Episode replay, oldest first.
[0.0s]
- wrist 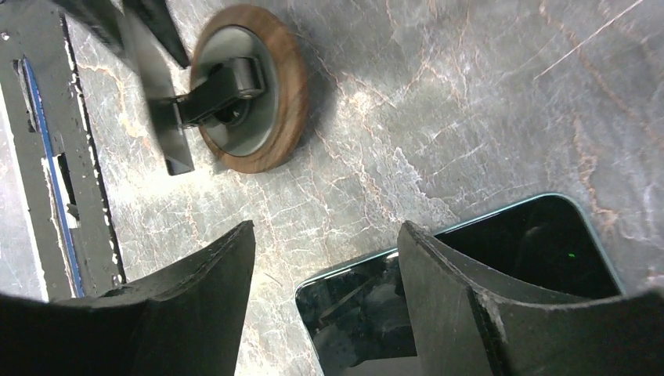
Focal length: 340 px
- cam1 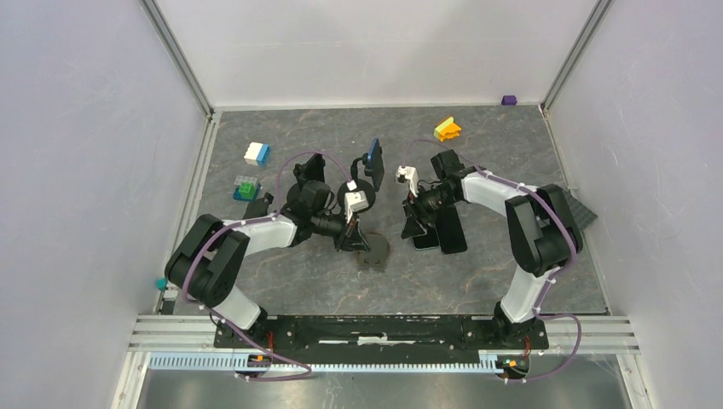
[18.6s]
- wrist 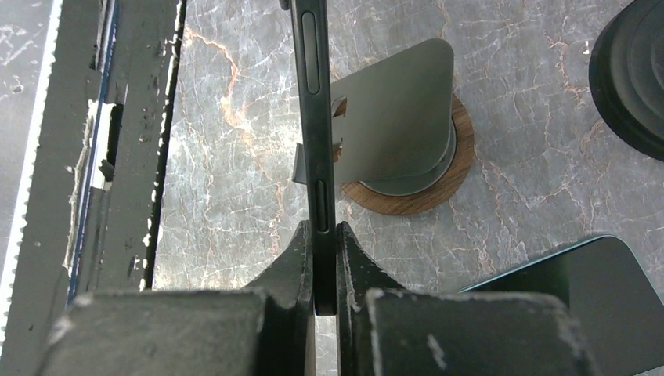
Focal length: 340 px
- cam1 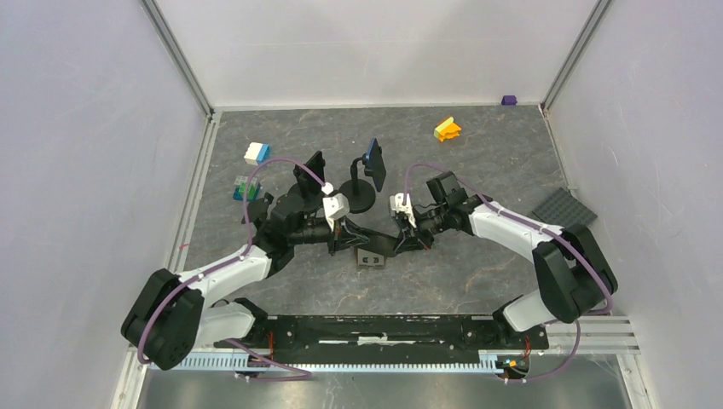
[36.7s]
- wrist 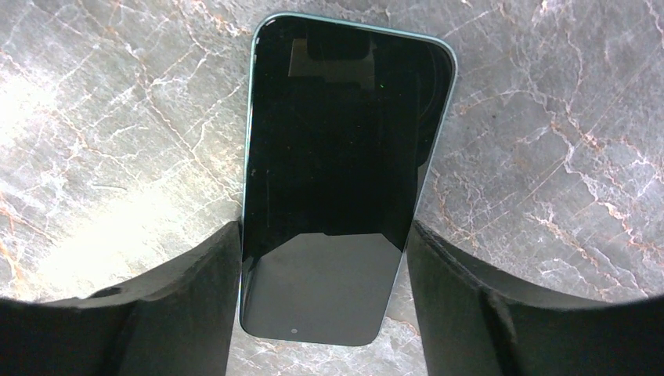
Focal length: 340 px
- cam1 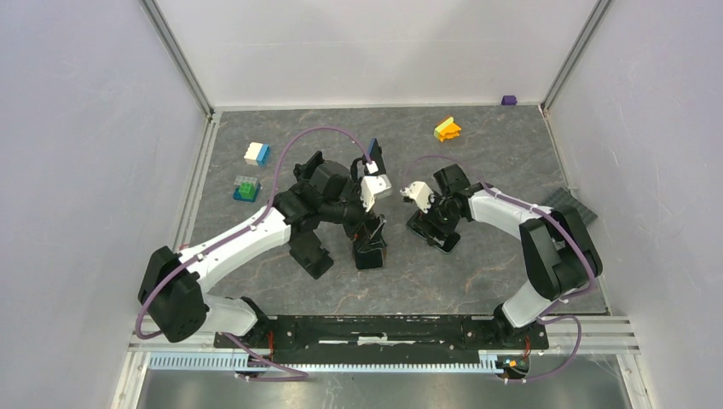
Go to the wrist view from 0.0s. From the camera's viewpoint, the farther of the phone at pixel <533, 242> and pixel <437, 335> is the phone at pixel <533, 242>.
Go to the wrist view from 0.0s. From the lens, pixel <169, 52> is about 16 cm away.
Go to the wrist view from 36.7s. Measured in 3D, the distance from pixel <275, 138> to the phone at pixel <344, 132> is 3 cm.
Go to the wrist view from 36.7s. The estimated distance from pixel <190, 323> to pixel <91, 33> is 11 cm.
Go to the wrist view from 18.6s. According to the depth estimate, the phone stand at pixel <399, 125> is 17 cm from the camera.
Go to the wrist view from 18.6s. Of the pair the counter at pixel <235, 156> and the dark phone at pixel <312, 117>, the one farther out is the counter.
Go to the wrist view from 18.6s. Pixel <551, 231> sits 20 cm from the camera.
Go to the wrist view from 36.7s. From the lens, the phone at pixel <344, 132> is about 13 cm away.
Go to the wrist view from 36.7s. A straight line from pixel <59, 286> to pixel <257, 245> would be 11 cm long.
